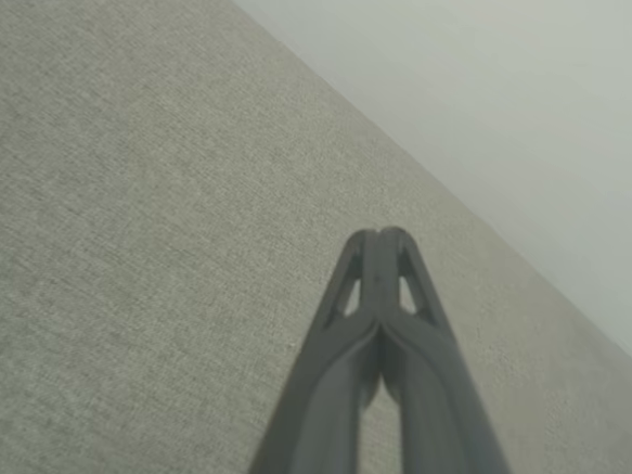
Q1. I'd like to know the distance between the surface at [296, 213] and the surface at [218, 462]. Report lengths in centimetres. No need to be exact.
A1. 14 cm.

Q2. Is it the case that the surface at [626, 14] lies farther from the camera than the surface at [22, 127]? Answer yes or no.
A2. Yes.

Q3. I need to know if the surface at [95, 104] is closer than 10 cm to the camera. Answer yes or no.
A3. No.

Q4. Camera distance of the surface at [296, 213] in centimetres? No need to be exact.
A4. 30 cm.

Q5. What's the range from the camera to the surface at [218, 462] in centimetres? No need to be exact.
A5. 20 cm.

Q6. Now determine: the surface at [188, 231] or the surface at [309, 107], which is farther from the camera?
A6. The surface at [309, 107].

